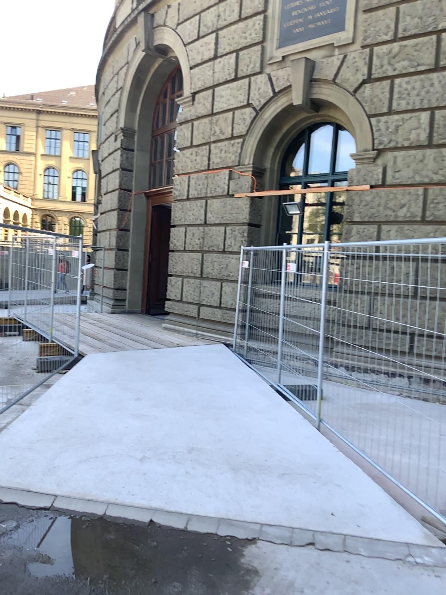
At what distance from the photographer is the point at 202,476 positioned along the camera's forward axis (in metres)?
3.83

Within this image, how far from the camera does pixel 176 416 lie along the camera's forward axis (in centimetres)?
496

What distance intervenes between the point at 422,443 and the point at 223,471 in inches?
79.5

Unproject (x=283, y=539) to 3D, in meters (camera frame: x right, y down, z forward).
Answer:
(0.39, 1.56, 3.11)

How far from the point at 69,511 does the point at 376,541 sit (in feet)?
6.57

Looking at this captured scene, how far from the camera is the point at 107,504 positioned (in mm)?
3355

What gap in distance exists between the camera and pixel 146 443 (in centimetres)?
432

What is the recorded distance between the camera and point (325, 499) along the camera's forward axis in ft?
11.7

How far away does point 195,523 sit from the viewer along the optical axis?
324 centimetres

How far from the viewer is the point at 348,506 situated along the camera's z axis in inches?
138

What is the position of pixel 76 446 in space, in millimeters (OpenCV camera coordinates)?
(-1241, 1324, 4215)

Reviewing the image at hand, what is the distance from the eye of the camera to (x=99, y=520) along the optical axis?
321 cm

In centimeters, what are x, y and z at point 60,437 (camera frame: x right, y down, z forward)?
(-143, 129, 438)

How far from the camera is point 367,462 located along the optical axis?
432 centimetres
